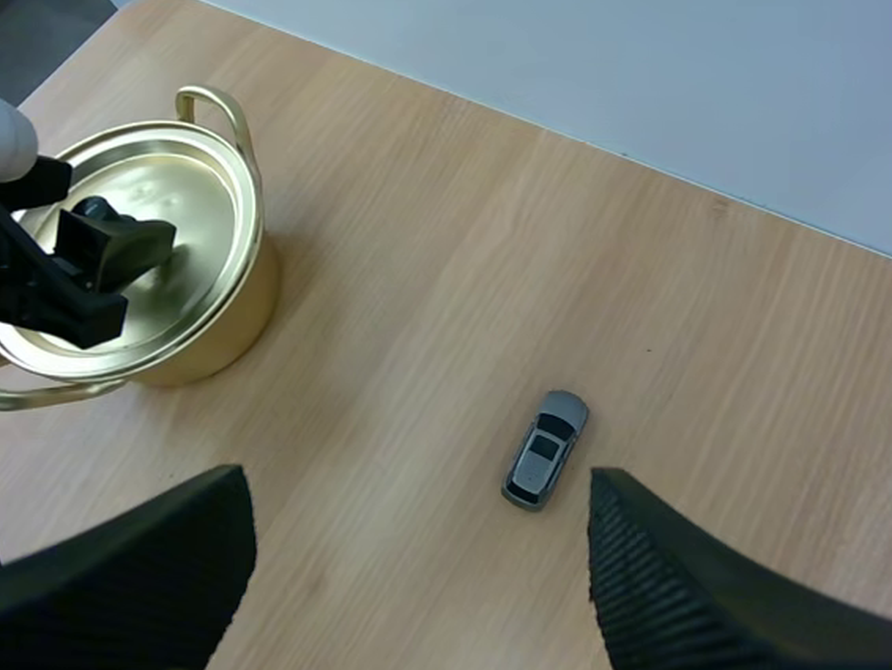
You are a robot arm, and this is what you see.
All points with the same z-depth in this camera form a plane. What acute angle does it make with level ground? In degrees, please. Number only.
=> 26
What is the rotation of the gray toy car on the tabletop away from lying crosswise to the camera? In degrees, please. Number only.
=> 61
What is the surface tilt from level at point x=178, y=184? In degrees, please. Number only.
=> 10
